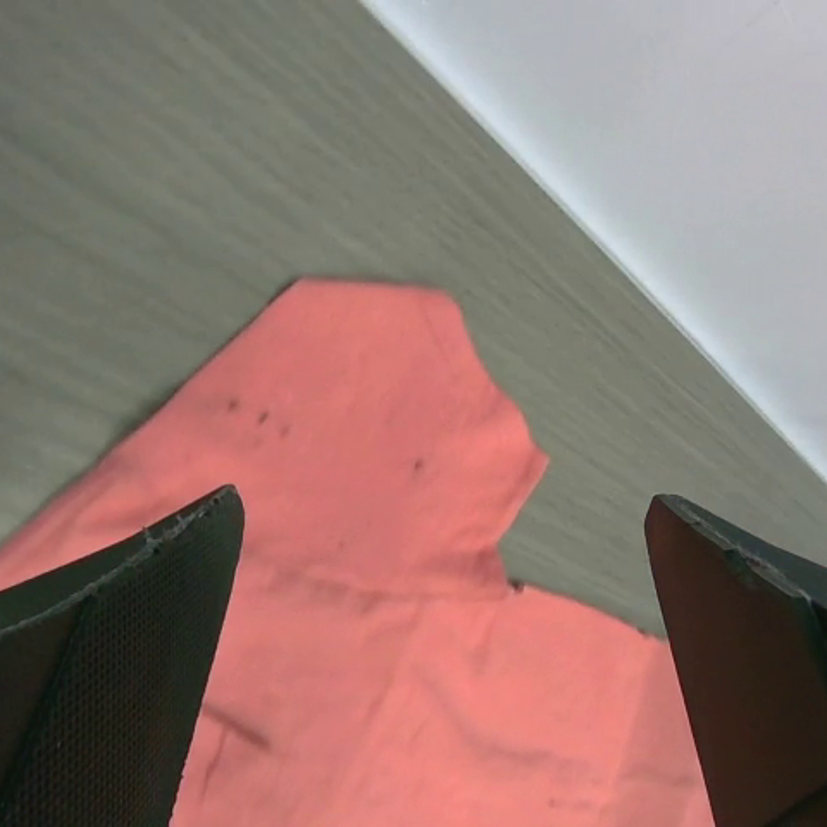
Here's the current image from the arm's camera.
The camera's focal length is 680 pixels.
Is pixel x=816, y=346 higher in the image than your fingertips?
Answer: yes
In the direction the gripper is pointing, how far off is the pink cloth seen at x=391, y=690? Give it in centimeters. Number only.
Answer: 3.8
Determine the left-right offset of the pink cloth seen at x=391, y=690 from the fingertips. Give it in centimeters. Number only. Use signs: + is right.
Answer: -3.6
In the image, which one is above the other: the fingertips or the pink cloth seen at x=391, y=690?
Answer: the fingertips
